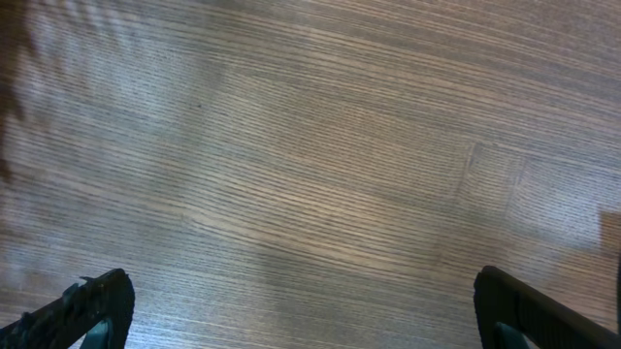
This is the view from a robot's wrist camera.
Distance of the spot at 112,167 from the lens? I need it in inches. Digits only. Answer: 7.4
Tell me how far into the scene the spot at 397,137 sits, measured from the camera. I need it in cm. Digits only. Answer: 19.9
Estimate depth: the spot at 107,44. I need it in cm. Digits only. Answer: 18.5
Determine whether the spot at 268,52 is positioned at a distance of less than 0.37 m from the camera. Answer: Yep.
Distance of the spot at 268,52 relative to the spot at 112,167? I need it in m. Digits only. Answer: 0.117
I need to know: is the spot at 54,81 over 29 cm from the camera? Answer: Nope.
